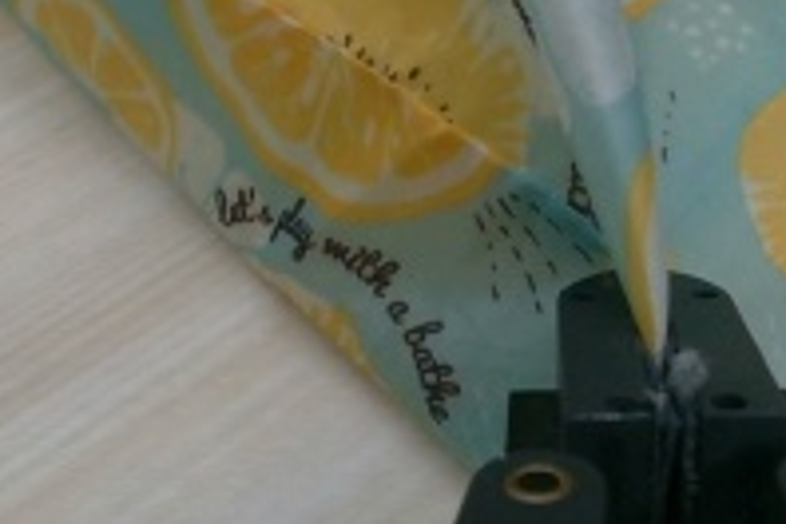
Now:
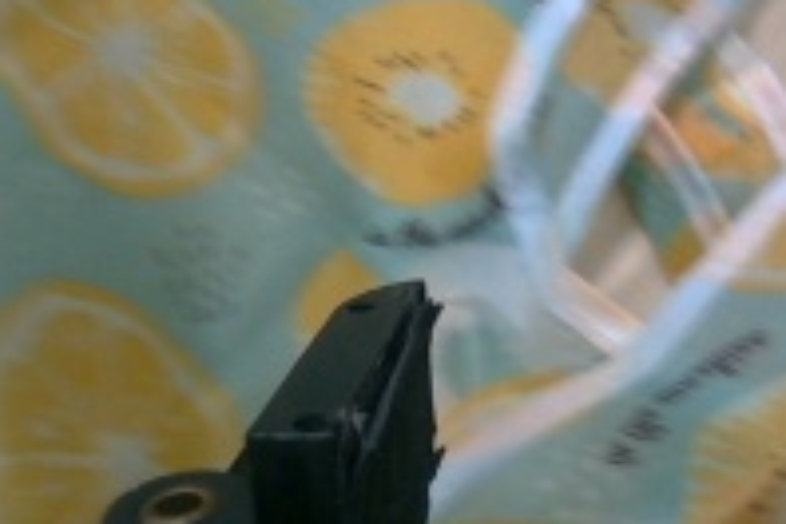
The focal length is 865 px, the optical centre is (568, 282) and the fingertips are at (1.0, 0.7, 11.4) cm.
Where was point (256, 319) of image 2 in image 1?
[697, 170]
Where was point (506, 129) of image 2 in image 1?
out of view
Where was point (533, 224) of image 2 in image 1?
out of view
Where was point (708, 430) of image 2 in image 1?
out of view
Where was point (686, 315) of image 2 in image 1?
out of view
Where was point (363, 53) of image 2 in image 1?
out of view
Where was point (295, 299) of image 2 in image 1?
[740, 146]
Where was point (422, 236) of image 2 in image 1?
out of view
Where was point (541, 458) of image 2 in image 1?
out of view
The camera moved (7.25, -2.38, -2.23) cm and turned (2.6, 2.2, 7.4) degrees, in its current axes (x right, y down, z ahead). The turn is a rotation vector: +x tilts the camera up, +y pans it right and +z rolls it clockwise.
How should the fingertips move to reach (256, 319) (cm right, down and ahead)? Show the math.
In image 1: (697, 170)
Lens distortion: small
Without the rotation = (697, 170) rotated by (-2.6, -2.2, -7.4) degrees = (650, 197)
Shift in x = 650 − 256 = 394 px
Pixels from centre = 650 − 568 = 82 px
Depth = (focal length × move right − pixels from centre × move ahead) / shift = (865 × 7.25 − 82 × (-2.23)) / 394 = (6271.25 − (-182.86)) / 394 = 6454.11 / 394 = 16.4 cm
Right of the camera = (x − centre x) × depth / focal length = (256 − 568) × 16.4 / 865 = -5.9 cm
Down from the camera = (y − centre y) × depth / focal length = (319 − 282) × 16.4 / 865 = 0.7 cm
From the fingertips = (right, down, depth) − fingertips = (-5.9, 0.7, 16.4) − (1.0, 0.7, 11.4) = (-6.9, 0.0, 5.0) cm
Between the fingers? no
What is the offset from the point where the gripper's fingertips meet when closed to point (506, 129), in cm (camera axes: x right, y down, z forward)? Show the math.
In image 1: out of view, so can't triangulate
Depth ≈ 17.5 cm
Right of the camera = (x − centre x) × depth / focal length = (506 − 568) × 17.5 / 865 = -1.3 cm
Down from the camera = (y − centre y) × depth / focal length = (129 − 282) × 17.5 / 865 = -3.1 cm
From the fingertips = (right, down, depth) − fingertips = (-1.3, -3.1, 17.5) − (1.0, 0.7, 11.4) = (-2.3, -3.8, 6.1) cm
Between the fingers? no
